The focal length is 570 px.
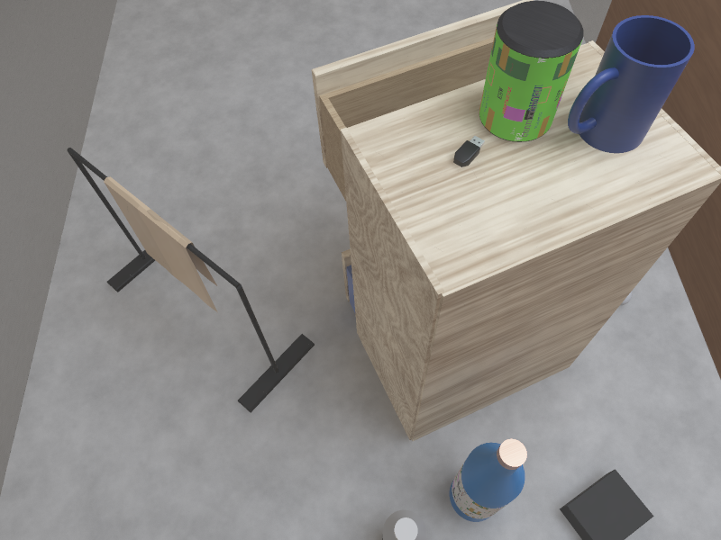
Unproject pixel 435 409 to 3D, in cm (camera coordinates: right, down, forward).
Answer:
(10.7, 19.9, 81.4)

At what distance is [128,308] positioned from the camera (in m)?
1.070

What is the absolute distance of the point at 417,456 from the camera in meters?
0.920

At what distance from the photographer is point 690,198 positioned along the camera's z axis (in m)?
0.550

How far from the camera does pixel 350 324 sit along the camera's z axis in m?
1.040

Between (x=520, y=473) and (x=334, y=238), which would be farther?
(x=334, y=238)

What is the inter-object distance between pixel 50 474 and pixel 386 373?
568 mm

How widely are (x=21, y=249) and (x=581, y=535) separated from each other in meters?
2.170

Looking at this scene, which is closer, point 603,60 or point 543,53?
point 543,53

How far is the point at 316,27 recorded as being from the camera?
1461 millimetres

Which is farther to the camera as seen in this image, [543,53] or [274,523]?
[274,523]

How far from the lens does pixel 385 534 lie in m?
0.763

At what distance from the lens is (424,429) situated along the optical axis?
0.898 m

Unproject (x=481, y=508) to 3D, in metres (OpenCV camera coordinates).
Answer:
(0.161, 0.318, 0.756)

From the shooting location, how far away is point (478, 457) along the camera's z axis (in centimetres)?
71.3

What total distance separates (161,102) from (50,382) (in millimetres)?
688

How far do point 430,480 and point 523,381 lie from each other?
21.6 cm
